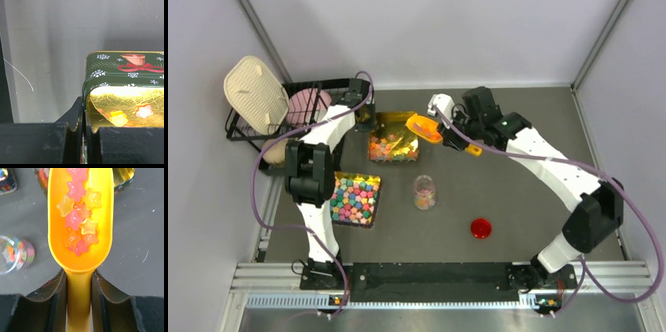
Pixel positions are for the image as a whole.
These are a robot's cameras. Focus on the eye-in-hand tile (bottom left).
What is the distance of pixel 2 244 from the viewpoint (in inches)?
8.74

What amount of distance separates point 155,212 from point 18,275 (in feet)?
1.368

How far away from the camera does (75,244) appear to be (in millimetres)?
117

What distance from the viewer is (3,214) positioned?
1.080 ft

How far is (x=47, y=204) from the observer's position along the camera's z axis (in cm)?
34.5

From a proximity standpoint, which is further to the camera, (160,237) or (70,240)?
(160,237)

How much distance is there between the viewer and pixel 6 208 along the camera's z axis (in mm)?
330

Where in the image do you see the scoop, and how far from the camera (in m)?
(77, 263), 0.114 m

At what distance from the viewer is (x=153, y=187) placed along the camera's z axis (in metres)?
0.390

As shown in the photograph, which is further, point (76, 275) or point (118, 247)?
point (118, 247)

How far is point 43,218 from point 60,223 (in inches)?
9.72

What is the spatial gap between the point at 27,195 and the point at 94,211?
0.286 meters

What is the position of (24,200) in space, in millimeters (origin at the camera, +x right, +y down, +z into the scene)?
(-145, -125, 337)

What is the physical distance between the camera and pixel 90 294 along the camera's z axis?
0.387 ft

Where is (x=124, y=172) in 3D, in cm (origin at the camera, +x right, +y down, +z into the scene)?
(8.0, -14.4, 24.8)

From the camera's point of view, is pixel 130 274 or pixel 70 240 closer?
pixel 70 240

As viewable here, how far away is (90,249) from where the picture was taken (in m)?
0.118

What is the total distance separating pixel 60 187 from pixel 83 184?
0.065ft

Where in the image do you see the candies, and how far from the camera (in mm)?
(77, 219), 116 mm
